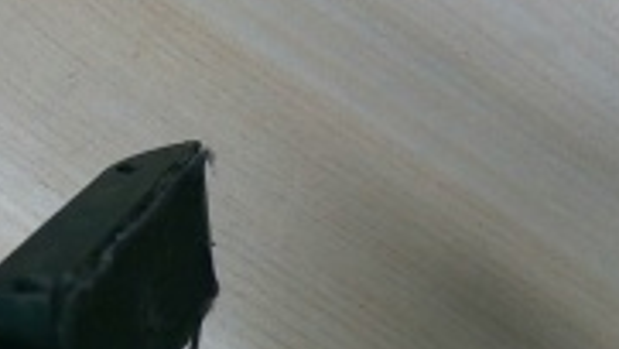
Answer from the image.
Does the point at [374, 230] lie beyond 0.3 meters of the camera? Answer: No.
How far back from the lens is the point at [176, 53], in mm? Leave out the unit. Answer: 155
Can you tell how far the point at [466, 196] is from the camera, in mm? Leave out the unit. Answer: 145
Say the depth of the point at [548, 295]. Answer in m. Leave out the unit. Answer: 0.141
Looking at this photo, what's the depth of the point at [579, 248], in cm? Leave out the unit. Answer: 14.1
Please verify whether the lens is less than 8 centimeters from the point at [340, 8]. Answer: No.
